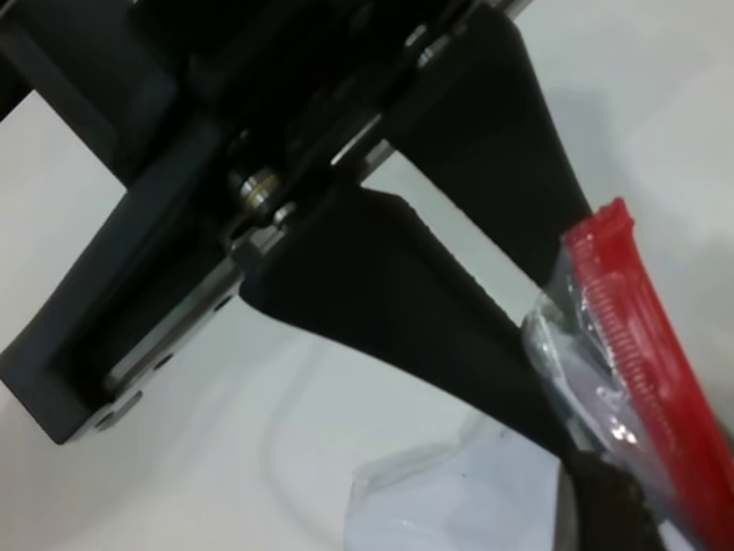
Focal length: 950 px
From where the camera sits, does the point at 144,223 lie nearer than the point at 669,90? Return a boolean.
true
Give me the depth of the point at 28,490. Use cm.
43.1 centimetres
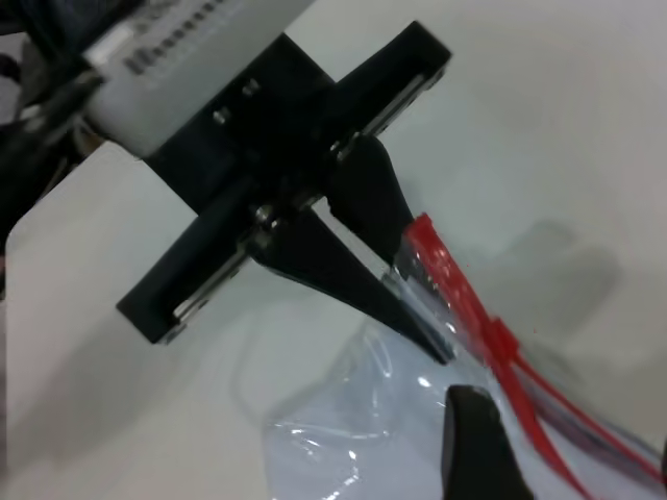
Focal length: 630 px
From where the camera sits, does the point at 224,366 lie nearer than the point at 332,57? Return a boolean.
true
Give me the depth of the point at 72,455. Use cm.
44.6 centimetres
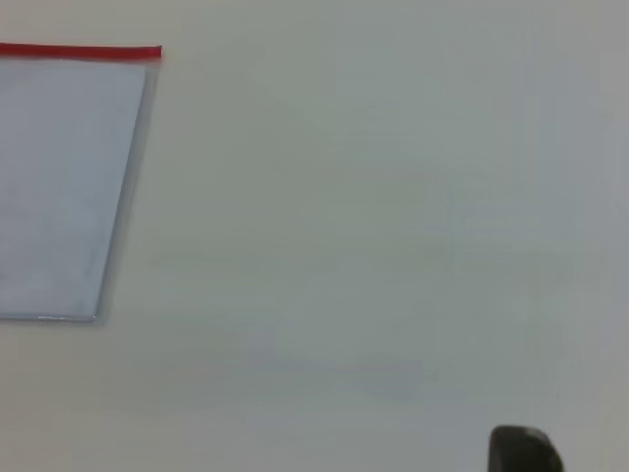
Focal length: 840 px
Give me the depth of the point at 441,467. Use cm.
46.9 centimetres
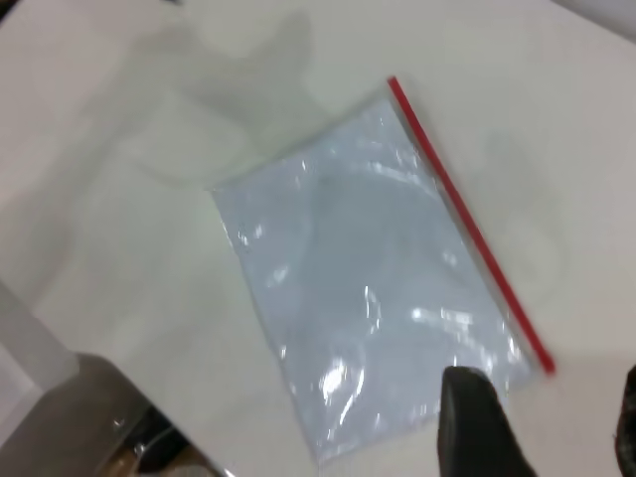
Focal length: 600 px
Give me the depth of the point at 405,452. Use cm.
54.7 centimetres
